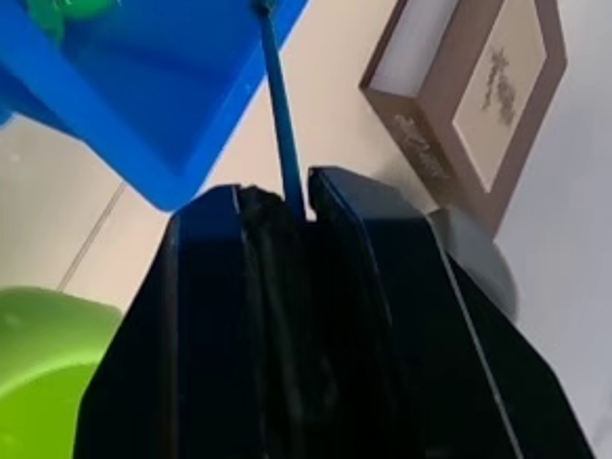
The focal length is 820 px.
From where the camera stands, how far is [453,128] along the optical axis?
506 millimetres

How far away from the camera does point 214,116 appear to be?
8.92 inches

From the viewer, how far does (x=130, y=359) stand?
6.6 centimetres

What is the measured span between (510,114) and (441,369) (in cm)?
55.4

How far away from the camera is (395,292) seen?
0.221ft

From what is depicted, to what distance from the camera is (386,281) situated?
0.223ft

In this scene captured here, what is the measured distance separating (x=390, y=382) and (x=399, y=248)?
0.55 inches

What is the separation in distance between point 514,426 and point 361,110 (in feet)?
1.409

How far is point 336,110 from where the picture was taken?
462 mm

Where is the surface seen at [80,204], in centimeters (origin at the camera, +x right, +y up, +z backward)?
(-8.3, 0.9, -29.6)

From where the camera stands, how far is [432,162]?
529mm

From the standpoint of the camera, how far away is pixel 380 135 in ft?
1.673

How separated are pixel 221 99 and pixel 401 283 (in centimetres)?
16.8

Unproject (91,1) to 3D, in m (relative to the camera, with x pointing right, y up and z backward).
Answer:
(-0.065, 0.069, -0.241)

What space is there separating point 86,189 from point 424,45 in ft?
0.775

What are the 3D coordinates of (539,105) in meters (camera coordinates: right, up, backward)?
(0.175, 0.094, -0.632)

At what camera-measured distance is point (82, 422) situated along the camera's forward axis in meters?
0.063

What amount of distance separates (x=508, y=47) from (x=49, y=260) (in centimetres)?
36.6
